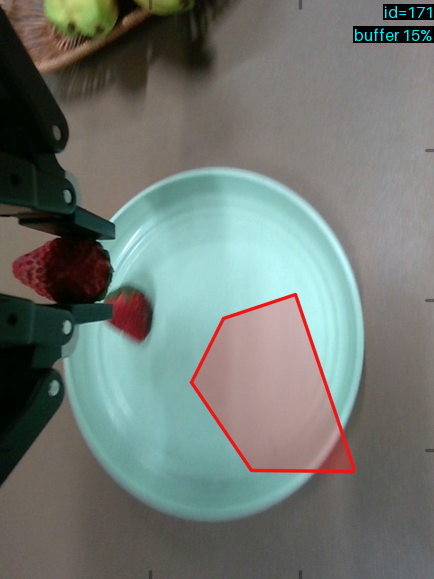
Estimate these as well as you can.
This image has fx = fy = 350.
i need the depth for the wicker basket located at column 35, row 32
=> That's 34.6 centimetres.
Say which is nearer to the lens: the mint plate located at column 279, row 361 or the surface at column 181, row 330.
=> Should be the mint plate located at column 279, row 361.
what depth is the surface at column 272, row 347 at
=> Looks like 20.4 centimetres.
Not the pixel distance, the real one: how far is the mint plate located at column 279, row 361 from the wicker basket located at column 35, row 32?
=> I'd say 39.4 centimetres.
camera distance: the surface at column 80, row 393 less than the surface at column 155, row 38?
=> Yep.
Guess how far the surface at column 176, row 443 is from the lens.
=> Its depth is about 22.2 centimetres.
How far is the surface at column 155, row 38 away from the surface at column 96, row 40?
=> Close to 5.6 centimetres.
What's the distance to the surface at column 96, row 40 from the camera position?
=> About 25.4 centimetres from the camera.
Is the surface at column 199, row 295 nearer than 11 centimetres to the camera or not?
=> Nope.
